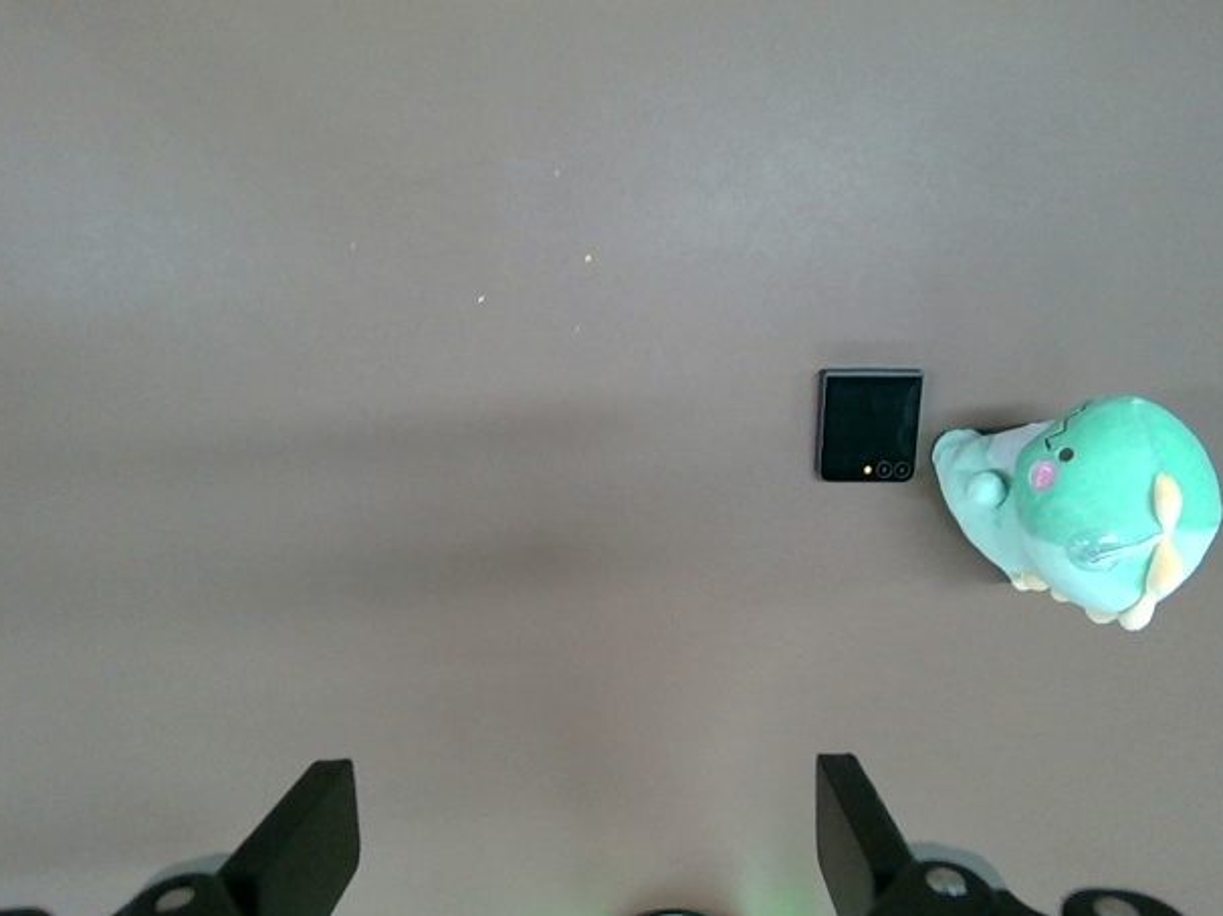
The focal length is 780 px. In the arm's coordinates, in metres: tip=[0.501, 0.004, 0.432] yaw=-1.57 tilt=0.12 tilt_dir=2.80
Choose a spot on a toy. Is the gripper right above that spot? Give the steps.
Toy: at (1092, 505)
Spot straight below the gripper: (641, 433)
Offset right in the picture ~ 0.249 m
Offset up in the picture ~ -0.014 m
Picture right, in the arm's axes = (cos(yaw), sin(yaw)) = (cos(-1.57), sin(-1.57)) = (0.001, -1.000)
Picture up, in the arm's axes = (-sin(yaw), cos(yaw)) = (1.000, 0.001)
Move = offset right * picture right + offset up * picture up = 0.249 * (0.001, -1.000) + (-0.014) * (1.000, 0.001) = (-0.014, -0.249) m
New position = tip + move = (0.501, 0.004) + (-0.014, -0.249) = (0.487, -0.245) m
Distance to move = sqrt((-0.014)**2 + (-0.249)**2) = 0.249 m
Lined up (within 0.02 m)? 0.249 >= 0.02, so no
